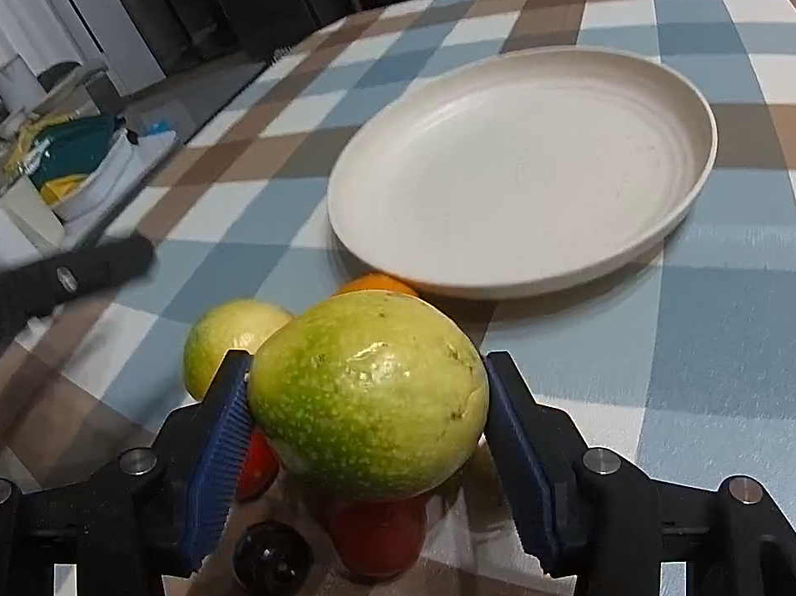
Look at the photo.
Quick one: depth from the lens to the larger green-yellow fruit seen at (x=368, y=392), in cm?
Close to 9.2 cm.

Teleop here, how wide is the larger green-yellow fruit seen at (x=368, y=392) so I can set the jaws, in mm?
47 mm

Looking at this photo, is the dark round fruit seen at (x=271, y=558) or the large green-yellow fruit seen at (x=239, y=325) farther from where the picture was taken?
The large green-yellow fruit is more distant.

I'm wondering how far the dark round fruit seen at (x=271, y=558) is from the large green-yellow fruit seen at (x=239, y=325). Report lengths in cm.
About 8.5 cm.

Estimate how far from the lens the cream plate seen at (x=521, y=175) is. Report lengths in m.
0.251 m from the camera.

